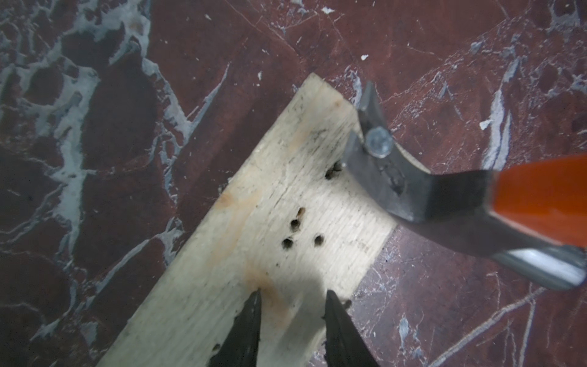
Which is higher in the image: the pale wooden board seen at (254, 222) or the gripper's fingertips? The pale wooden board seen at (254, 222) is higher in the image.
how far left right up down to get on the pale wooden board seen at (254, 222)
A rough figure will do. Slide 1 inch to the left and 1 inch up.
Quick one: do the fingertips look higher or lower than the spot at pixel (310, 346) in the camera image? In the camera image, the fingertips appear higher than the spot at pixel (310, 346).
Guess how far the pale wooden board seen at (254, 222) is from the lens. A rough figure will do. 4 inches, roughly.
